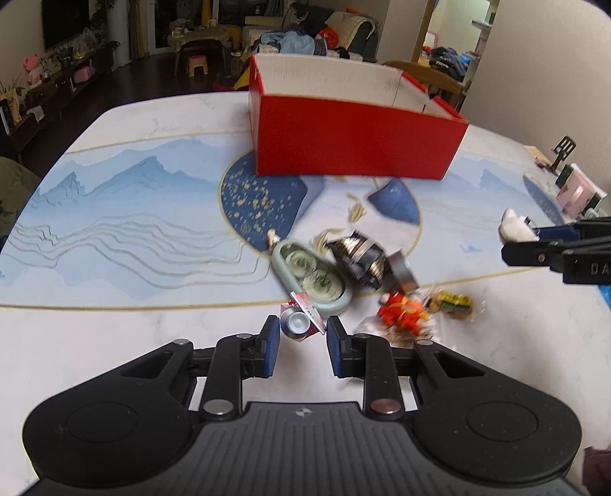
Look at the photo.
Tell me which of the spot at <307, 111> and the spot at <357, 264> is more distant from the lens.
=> spot at <307, 111>
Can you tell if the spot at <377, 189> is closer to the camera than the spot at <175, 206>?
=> no
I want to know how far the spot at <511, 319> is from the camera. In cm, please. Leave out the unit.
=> 25.3
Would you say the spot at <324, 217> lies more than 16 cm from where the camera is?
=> yes
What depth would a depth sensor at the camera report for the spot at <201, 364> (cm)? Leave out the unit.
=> 8.9
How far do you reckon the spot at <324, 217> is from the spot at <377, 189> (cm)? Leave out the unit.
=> 9.7
